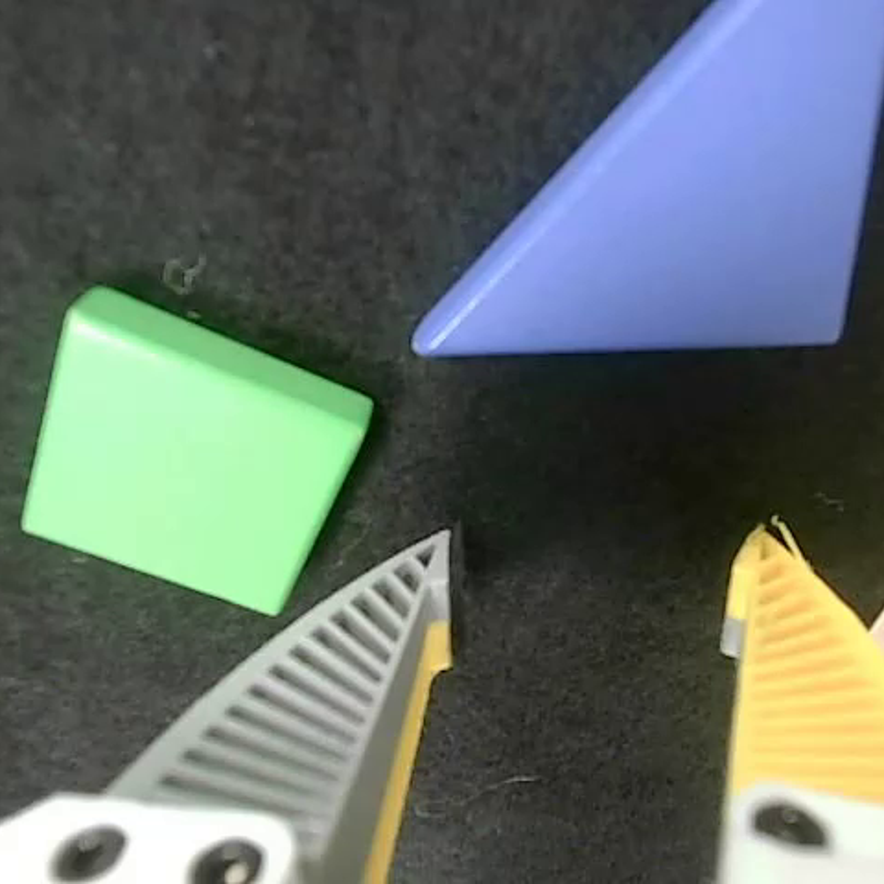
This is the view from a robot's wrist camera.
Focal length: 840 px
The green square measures 35 mm across.
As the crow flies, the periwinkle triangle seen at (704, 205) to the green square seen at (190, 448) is 66 mm.
